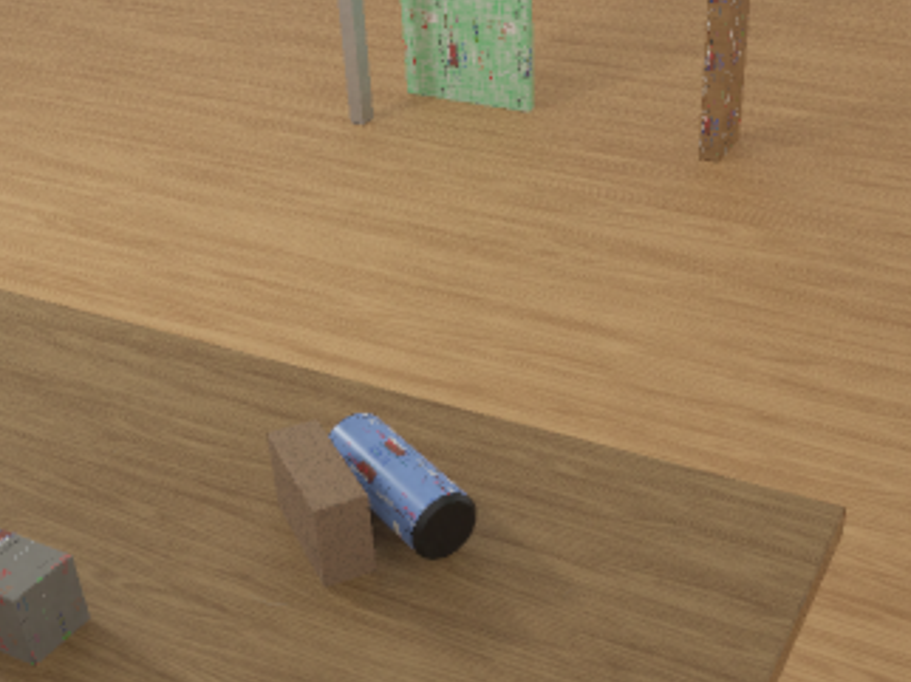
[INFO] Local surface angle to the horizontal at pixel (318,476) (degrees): 0
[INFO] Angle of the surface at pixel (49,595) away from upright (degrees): 1
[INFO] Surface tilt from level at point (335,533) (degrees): 90
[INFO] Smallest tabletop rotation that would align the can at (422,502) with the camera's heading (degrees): 32
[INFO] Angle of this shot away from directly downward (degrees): 60
